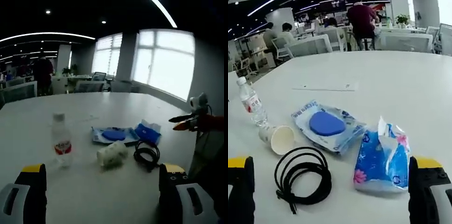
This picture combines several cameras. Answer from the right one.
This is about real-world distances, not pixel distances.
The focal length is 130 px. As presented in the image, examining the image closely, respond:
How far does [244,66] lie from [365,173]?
497.2 cm

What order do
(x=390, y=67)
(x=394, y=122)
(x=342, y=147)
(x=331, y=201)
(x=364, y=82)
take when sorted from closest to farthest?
1. (x=331, y=201)
2. (x=342, y=147)
3. (x=394, y=122)
4. (x=364, y=82)
5. (x=390, y=67)

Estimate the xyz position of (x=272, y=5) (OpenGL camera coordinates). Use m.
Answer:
(-2.640, 4.219, -3.517)

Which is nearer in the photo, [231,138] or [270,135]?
[270,135]

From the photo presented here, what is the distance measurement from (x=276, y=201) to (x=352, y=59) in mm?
852

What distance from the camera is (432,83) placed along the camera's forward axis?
1.552ft

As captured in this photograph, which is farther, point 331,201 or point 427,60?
point 427,60

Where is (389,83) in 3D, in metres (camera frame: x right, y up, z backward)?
(0.208, 0.113, -0.517)

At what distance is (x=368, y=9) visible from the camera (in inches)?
79.51

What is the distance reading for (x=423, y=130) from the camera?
0.308 meters

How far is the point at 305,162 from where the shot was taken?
0.296 m

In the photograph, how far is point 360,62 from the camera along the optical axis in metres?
0.761

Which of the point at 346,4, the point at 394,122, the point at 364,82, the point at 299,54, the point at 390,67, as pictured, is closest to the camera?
the point at 394,122

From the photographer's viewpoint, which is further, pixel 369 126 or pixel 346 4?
pixel 346 4

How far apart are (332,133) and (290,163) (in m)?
0.133

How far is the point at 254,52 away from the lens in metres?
3.757

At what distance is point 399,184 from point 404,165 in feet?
0.138

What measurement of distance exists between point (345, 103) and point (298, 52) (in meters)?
0.993

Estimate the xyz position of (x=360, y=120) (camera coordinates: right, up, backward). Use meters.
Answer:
(0.060, -0.026, -0.381)

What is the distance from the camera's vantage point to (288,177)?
0.254 meters

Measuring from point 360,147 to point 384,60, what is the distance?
64.0 cm

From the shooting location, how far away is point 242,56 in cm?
377.3

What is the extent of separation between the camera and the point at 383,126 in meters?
0.258
